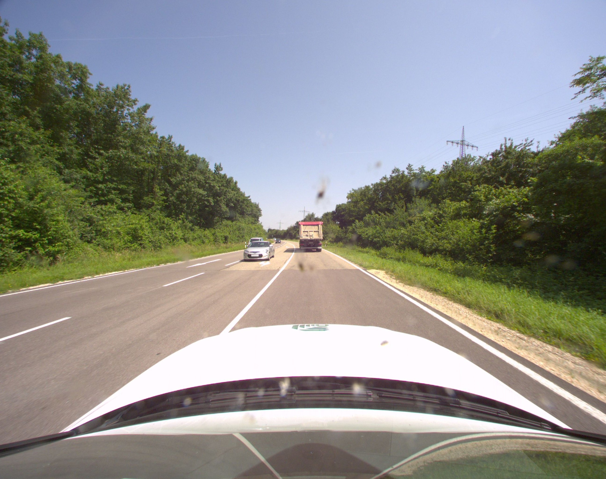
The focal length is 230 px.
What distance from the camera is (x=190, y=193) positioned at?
39113 mm

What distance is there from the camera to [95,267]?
11461 mm

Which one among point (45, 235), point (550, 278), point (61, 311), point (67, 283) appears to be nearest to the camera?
point (61, 311)

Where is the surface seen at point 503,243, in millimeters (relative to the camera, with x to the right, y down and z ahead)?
(10522, 266, 12156)

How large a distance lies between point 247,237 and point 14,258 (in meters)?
43.7

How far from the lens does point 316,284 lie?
7518mm

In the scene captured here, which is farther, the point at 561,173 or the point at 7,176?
the point at 7,176

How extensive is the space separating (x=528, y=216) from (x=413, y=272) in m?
5.98

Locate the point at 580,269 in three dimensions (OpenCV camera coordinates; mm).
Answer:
(9696, 1101, 8037)

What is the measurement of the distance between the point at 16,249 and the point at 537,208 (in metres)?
22.0

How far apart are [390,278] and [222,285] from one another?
625 centimetres

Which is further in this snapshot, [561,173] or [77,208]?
[77,208]

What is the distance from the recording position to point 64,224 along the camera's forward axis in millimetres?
12025

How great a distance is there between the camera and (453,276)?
787 centimetres

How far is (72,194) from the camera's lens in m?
14.2

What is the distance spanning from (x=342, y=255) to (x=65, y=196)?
1863 cm

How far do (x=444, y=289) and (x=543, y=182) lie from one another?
6.11m

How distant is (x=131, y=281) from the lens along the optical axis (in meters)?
8.67

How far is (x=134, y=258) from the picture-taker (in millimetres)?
15246

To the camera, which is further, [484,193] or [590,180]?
[484,193]

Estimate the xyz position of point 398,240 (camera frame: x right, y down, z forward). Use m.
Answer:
(8.42, 0.17, 20.89)

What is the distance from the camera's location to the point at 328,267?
11879mm

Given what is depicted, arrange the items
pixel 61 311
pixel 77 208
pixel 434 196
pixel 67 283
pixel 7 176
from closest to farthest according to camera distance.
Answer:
pixel 61 311 → pixel 67 283 → pixel 7 176 → pixel 77 208 → pixel 434 196
